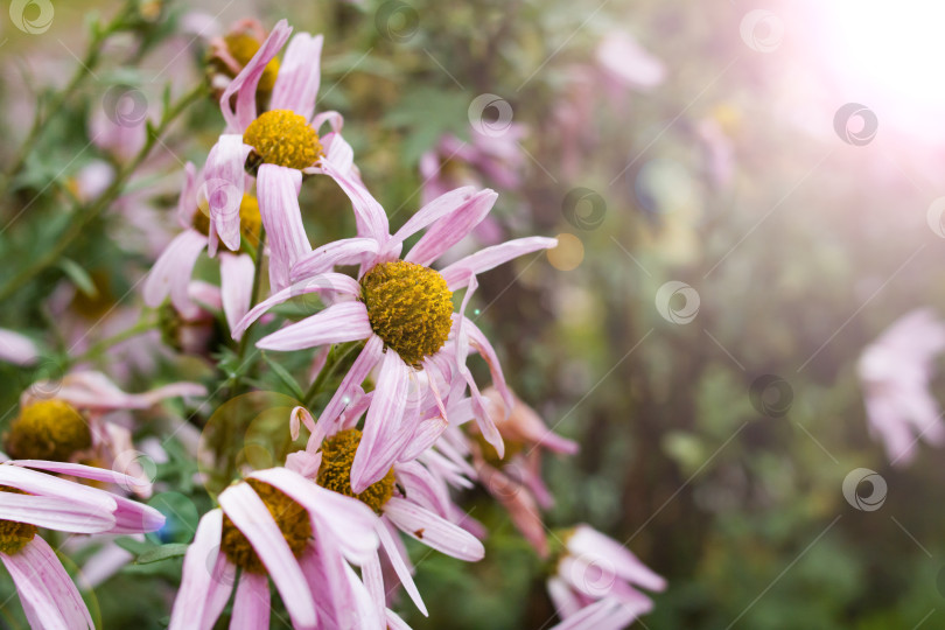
Estimate depth: the yellow pollen disc at (408, 308). [inches]
9.2 inches.
What's the z-distance of the pink daisy flower at (399, 316) from the camera in inches?
9.1 inches.
From the camera's point of view, which is nearer: the spot at pixel (40, 448) or the pink petal at (383, 424)?
The pink petal at (383, 424).
The yellow pollen disc at (408, 308) and the flower petal at (281, 219): distance in inches?
1.1 inches.
